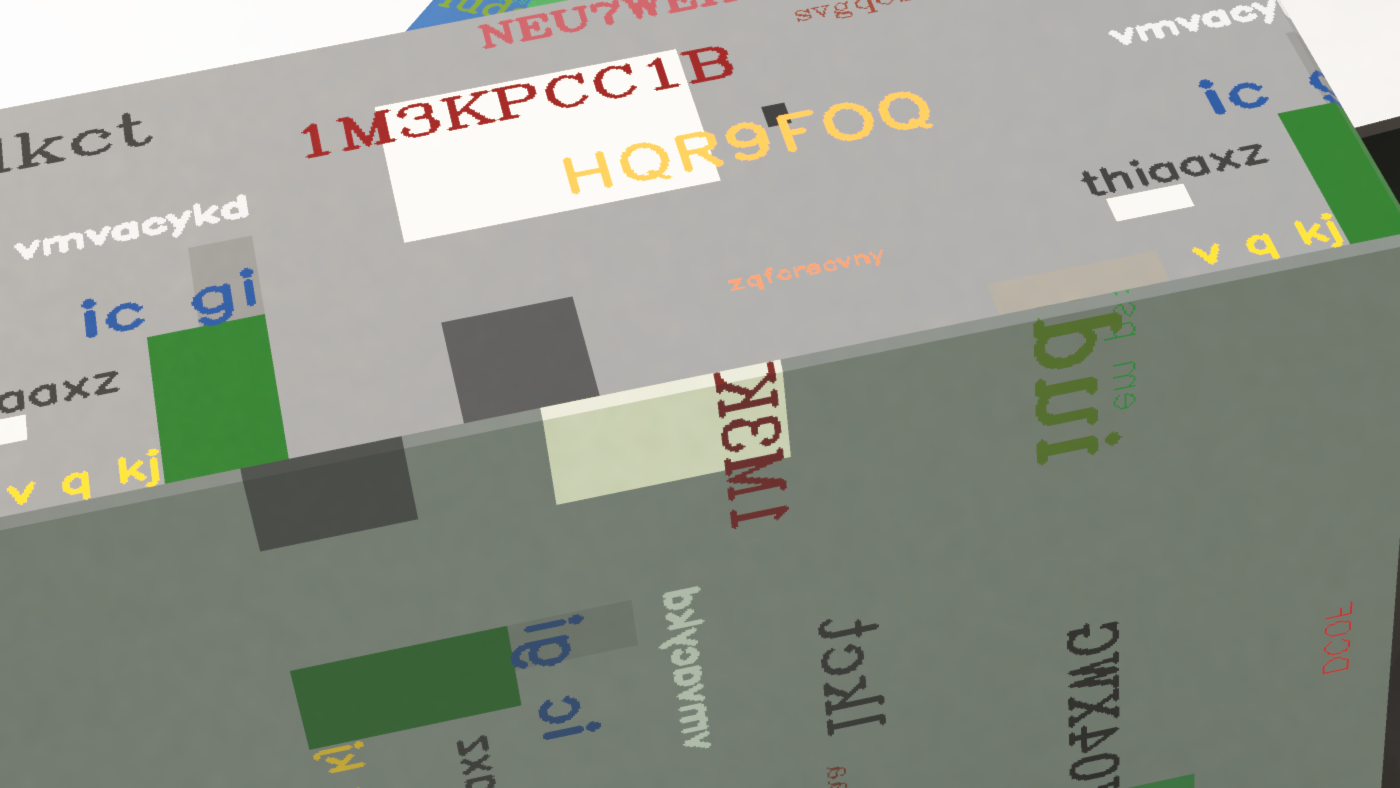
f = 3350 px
Question: How do the spot at [483, 428] and the spot at [1393, 728] compare, which is closer to the camera?
Answer: That would be the spot at [483, 428].

Question: From the camera, how far is the spot at [1399, 160]?
Answer: Looks like 56.5 cm.

Question: How far from the camera would you say the spot at [1046, 444] is?
Answer: Its depth is about 31.2 cm.

Question: For this image, is the spot at [905, 741] less than 80 cm away from the camera? Yes or no?
Answer: Yes.

Question: Can you tell how far the spot at [757, 222] is from the camera?
Answer: 31.4 cm.

Question: How far is the spot at [1399, 160] from the spot at [1393, 728]?
Answer: Estimated: 9.7 cm.

Question: Please report the distance between the lens and the spot at [158, 530].
Answer: It's roughly 29.6 cm from the lens.

Question: Taking depth into account, what's the distance between the spot at [757, 222] and the spot at [483, 428]?
Answer: About 3.5 cm.

